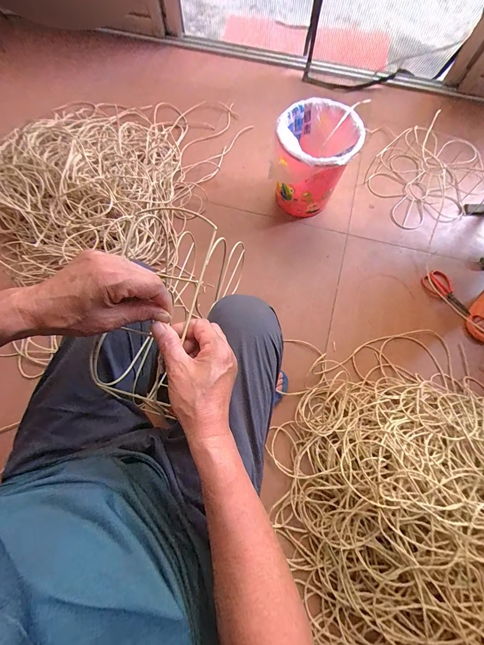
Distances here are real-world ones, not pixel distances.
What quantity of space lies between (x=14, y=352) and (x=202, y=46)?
1.385 metres

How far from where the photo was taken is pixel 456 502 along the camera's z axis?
627 mm

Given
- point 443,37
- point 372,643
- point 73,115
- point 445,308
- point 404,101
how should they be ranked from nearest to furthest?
point 372,643
point 445,308
point 73,115
point 404,101
point 443,37

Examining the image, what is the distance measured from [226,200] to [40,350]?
78.7 cm

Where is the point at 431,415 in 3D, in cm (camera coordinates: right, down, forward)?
(49.1, 24.2, 75.3)

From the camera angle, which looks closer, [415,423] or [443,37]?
[415,423]

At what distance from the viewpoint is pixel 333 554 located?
0.706 metres

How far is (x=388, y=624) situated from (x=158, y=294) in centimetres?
86.8

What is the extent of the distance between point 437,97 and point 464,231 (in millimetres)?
608

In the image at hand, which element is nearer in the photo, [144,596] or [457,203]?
[144,596]

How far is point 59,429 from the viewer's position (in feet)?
1.305

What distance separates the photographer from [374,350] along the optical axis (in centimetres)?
88.8

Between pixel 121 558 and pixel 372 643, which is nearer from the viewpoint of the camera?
pixel 121 558

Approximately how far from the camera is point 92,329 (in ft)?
0.986

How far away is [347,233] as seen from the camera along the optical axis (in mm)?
1021

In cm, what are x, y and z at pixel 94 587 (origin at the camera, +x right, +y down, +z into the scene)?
(-12.8, 23.2, 25.4)

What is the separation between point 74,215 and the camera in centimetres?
87.1

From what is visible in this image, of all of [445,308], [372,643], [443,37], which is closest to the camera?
[372,643]

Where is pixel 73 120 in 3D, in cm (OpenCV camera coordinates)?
(-59.3, -71.4, 102.5)

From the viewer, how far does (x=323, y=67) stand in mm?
1199

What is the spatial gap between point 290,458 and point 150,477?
534mm

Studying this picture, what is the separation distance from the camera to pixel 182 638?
0.239 meters

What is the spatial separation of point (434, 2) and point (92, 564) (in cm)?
272.8
